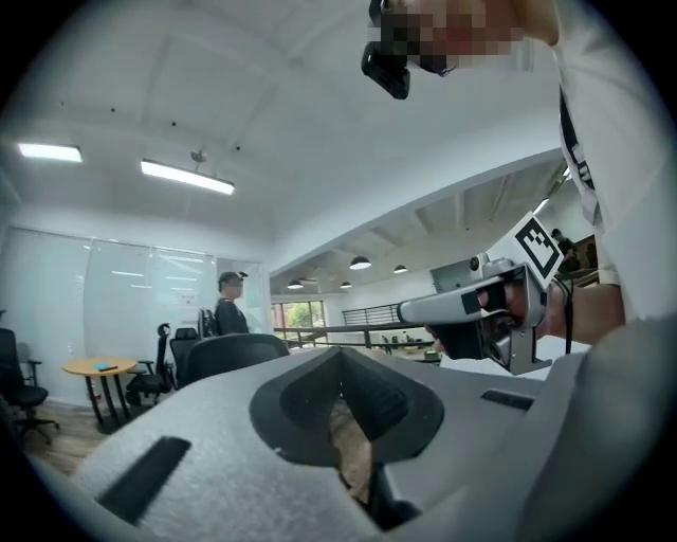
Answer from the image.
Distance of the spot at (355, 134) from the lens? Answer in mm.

2115 millimetres

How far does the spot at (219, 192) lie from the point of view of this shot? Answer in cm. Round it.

258 centimetres

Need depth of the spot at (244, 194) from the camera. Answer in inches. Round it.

114 inches

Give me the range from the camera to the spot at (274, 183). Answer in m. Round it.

2.74 metres

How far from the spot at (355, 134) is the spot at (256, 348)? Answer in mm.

2963 millimetres

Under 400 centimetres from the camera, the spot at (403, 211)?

yep

